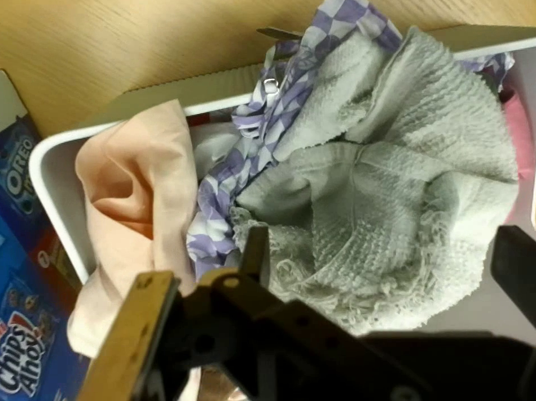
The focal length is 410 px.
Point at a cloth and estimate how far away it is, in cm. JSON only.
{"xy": [381, 205], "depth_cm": 22.9}
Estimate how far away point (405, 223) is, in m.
0.222
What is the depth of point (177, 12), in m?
0.358
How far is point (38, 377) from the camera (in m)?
0.285
